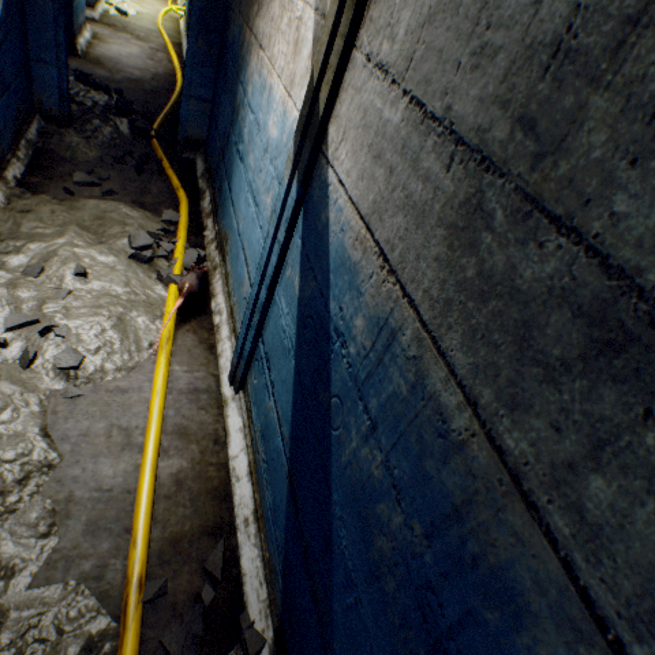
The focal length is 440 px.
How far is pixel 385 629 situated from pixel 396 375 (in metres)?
0.61

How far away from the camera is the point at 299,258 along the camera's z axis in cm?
179

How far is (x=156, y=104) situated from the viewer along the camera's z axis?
590 cm

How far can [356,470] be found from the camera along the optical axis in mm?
1232

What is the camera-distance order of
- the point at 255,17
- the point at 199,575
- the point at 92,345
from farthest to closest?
the point at 255,17 → the point at 92,345 → the point at 199,575

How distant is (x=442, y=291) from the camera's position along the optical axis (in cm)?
96

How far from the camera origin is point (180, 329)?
295 cm

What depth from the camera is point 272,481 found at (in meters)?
1.91

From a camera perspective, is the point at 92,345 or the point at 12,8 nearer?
the point at 92,345

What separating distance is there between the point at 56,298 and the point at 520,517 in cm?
286

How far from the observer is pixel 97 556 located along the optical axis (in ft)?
5.86

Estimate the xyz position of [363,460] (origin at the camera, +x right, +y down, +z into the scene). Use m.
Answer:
(0.10, 0.37, 1.20)

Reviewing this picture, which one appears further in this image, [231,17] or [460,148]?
[231,17]

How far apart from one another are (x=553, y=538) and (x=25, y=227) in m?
3.69

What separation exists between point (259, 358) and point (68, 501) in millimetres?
1108

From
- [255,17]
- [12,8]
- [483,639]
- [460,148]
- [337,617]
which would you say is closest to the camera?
[483,639]

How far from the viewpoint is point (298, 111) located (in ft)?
6.39

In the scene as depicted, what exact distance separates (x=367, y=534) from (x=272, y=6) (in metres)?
2.76

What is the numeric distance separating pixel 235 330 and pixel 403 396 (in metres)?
1.94

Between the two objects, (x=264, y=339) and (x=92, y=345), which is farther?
(x=92, y=345)

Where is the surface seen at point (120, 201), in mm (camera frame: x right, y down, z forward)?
(-1873, -1133, 3843)

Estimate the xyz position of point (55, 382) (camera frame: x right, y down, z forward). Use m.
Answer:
(-1.51, 0.31, 2.30)

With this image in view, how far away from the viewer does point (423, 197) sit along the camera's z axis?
1047 millimetres
